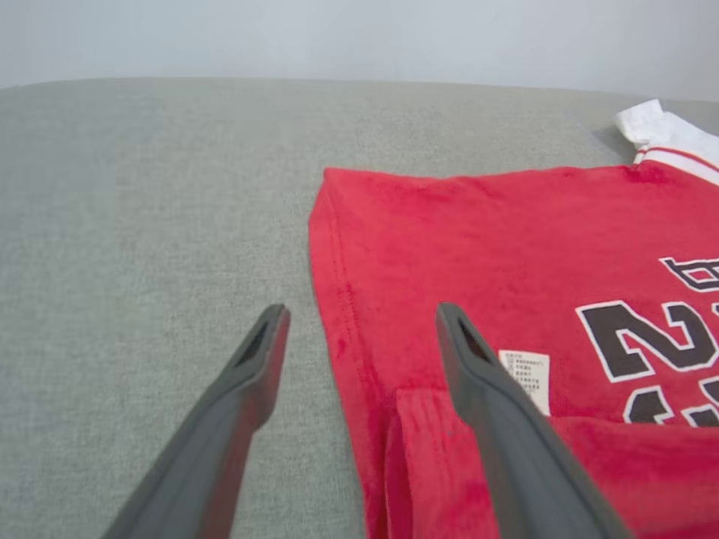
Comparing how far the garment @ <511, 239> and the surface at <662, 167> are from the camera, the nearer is the garment @ <511, 239>.
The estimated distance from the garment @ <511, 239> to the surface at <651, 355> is 9.2 cm.
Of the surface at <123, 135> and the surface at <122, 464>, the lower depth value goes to the surface at <122, 464>.
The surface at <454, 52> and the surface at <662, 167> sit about 36.7 cm from each other.
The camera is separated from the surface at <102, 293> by 18.7 cm.
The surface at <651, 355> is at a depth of 19.0 cm.
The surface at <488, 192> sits 24.6 cm from the camera.
